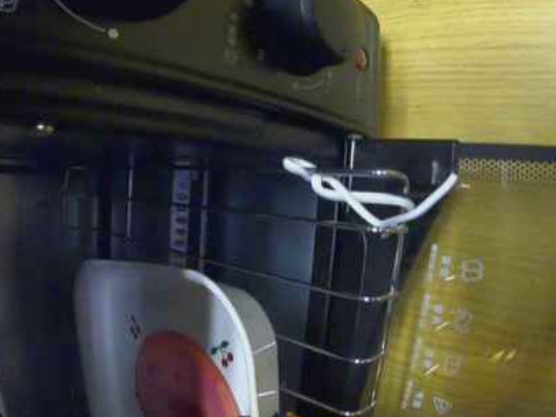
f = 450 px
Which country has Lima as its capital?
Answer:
Peru
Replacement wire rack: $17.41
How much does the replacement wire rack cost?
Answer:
$17.41
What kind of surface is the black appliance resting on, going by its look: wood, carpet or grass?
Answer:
Wood
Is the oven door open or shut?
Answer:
The oven door is open.
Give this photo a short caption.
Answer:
Toaster oven with its door open
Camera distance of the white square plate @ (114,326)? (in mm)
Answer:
205 mm
